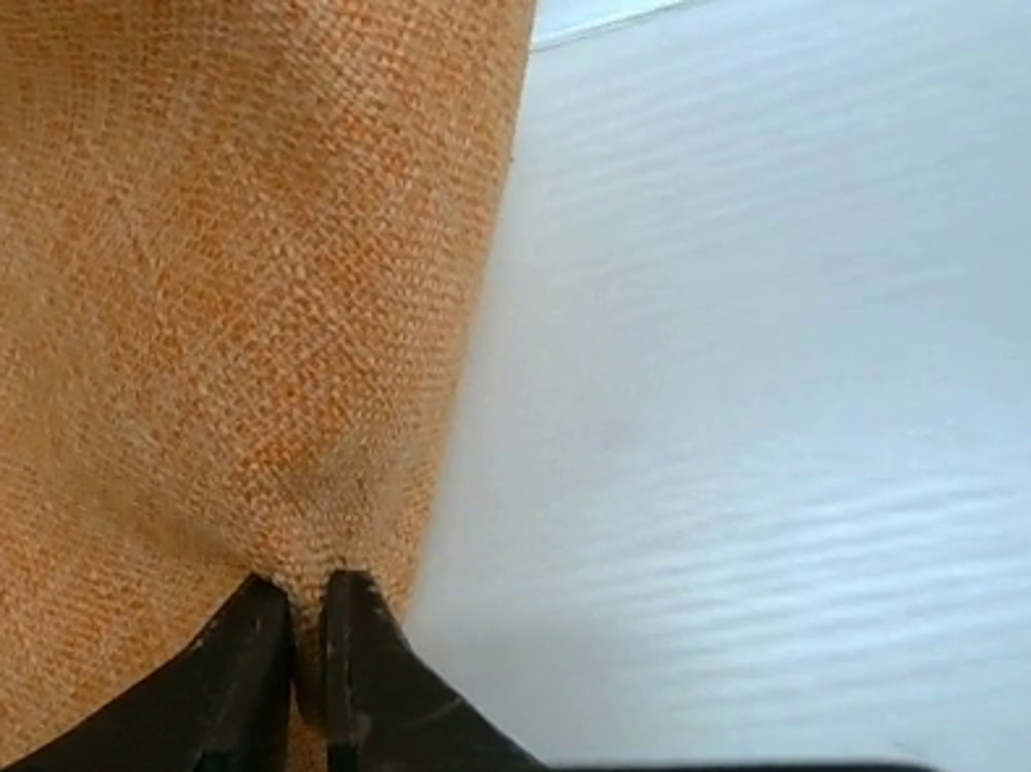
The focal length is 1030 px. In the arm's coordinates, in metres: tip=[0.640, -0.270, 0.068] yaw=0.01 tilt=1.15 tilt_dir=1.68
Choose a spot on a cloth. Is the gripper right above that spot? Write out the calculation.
Cloth: pixel (27, 307)
Spot straight below the gripper: (327, 576)
Error right in the image ≈ -0.056 m
Error up in the image ≈ 0.050 m
Image right, in the arm's axes = (cos(yaw), sin(yaw)) = (cos(0.01), sin(0.01)) = (1.000, 0.010)
Image up, in the arm's axes = (-sin(yaw), cos(yaw)) = (-0.010, 1.000)
Move = error right × image right + error up × image up = -0.056 × (1.000, 0.010) + 0.050 × (-0.010, 1.000) = (-0.057, 0.049) m
Goal = tip + move = (0.640, -0.270) + (-0.057, 0.049) = (0.583, -0.221) m
Length of the move = √((-0.057)² + 0.049²) = 0.075 m
Lined up (within 0.02 m)? 0.075 ≥ 0.02, so no
